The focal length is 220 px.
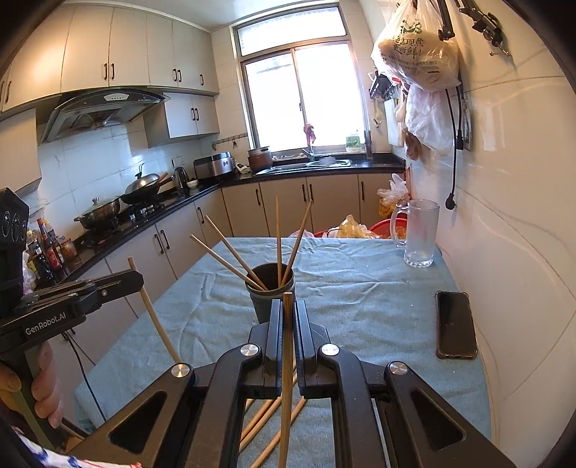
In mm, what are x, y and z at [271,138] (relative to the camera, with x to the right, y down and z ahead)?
(-130, -1130, 2055)

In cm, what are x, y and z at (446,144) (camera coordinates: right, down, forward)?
(49.8, -32.0, 48.6)

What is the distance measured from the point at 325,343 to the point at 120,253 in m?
1.18

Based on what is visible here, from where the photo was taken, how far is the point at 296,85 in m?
1.71

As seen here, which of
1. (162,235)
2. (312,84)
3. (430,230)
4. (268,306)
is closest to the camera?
(268,306)

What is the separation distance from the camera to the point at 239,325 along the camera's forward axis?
1.320 feet

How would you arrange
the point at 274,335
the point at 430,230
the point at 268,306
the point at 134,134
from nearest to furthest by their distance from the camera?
the point at 274,335 → the point at 268,306 → the point at 430,230 → the point at 134,134

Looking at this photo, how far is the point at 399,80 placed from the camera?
565mm

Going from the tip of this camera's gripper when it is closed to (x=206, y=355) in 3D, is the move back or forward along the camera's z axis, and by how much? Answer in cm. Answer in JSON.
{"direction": "forward", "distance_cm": 20.9}

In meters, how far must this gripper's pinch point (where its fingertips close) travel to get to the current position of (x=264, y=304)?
0.22

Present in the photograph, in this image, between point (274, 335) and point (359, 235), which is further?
point (359, 235)

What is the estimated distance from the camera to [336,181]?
1.45 metres

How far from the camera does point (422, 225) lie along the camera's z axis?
0.42m

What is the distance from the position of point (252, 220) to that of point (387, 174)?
1109 millimetres

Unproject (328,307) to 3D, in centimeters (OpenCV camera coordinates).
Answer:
(8.6, 11.3, 41.1)

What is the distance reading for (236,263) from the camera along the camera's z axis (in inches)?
24.31

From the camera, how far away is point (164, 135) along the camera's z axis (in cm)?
141.8

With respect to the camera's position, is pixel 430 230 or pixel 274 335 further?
pixel 430 230

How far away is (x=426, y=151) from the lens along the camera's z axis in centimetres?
78.1

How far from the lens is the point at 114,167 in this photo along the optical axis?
1229 millimetres

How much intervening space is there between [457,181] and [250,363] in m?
0.77

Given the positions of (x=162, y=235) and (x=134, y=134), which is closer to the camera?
(x=162, y=235)

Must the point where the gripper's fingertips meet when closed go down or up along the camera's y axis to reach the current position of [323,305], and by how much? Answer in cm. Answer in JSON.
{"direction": "down", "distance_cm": 7.5}

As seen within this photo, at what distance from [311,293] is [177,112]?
1.84 meters

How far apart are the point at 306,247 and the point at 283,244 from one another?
75 millimetres

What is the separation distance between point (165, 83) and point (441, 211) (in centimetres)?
193.3

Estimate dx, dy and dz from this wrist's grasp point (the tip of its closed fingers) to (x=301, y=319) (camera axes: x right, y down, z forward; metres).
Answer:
(0.007, -0.003, -0.028)
